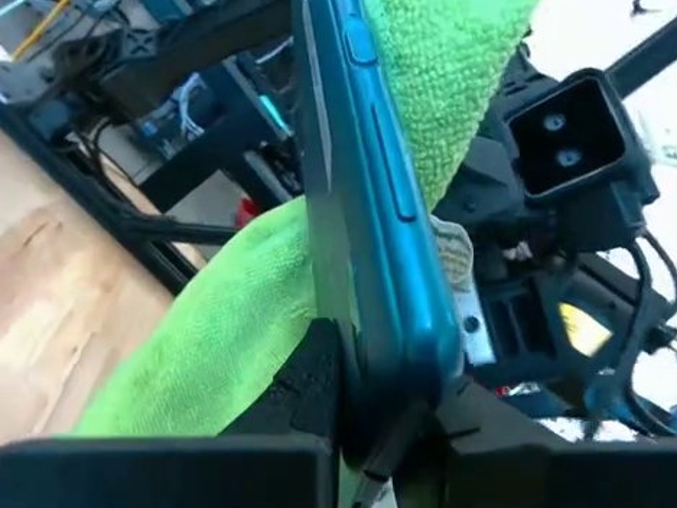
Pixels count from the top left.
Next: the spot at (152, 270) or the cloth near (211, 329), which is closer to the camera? the cloth near (211, 329)
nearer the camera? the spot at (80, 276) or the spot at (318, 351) the spot at (318, 351)
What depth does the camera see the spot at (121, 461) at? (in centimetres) 3 cm
